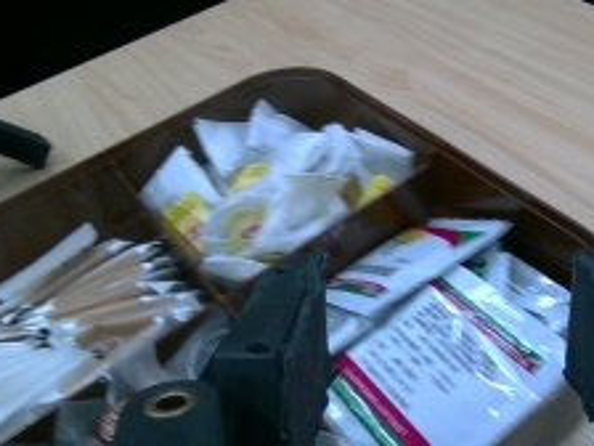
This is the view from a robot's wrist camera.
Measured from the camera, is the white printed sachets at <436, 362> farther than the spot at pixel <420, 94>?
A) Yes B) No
B) No
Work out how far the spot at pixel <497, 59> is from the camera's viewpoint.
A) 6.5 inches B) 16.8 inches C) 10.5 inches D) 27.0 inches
B) 16.8 inches
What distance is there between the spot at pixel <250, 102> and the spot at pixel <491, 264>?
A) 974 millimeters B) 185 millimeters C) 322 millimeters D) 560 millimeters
B) 185 millimeters
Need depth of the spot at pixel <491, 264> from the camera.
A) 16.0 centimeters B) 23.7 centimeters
B) 23.7 centimeters
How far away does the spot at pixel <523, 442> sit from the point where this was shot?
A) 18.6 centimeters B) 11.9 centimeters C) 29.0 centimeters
A) 18.6 centimeters
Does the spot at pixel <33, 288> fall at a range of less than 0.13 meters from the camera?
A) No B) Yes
A) No
